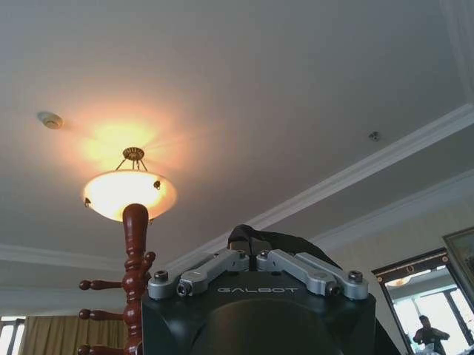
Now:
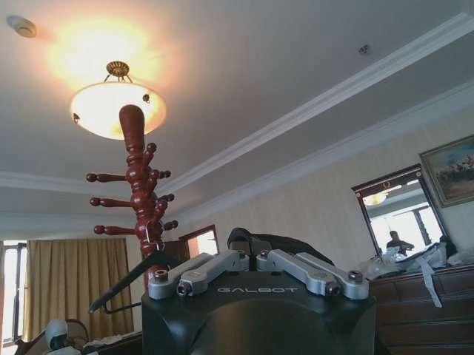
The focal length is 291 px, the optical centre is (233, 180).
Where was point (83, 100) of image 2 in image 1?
[95, 187]
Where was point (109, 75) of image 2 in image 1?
[124, 159]
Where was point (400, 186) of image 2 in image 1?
[425, 272]
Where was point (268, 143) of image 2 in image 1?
[281, 221]
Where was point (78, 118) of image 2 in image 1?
[89, 202]
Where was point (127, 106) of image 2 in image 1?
[131, 205]
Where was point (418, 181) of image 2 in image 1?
[445, 267]
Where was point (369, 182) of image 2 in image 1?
[390, 265]
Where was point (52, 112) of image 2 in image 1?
[68, 192]
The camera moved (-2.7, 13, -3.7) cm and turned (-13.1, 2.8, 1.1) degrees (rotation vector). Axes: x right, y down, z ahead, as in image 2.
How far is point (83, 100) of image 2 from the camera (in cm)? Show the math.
Match in image 1: (95, 187)
Lens distortion: small
With the camera's turn undone = (95, 187) rotated by (13.1, -2.8, -1.1) degrees = (74, 122)
Disparity in y = 122 - 100 = 22 px
Pixels from centre = 122 - 180 = -58 px
Depth = (focal length * move down - pixels from centre * move ahead) / disparity = (291 * 13 - (-58) * (-3.7)) / 22 = (3783 - 214.6) / 22 = 3568.4 / 22 = 162.2 cm
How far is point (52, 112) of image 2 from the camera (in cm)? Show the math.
Match in image 1: (68, 192)
Lens distortion: small
With the camera's turn undone = (68, 192) rotated by (13.1, -2.8, -1.1) degrees = (45, 128)
Disparity in y = 128 - 112 = 16 px
Pixels from centre = 128 - 180 = -52 px
Depth = (focal length * move down - pixels from centre * move ahead) / disparity = (291 * 13 - (-52) * (-3.7)) / 16 = (3783 - 192.4) / 16 = 3590.6 / 16 = 224.4 cm
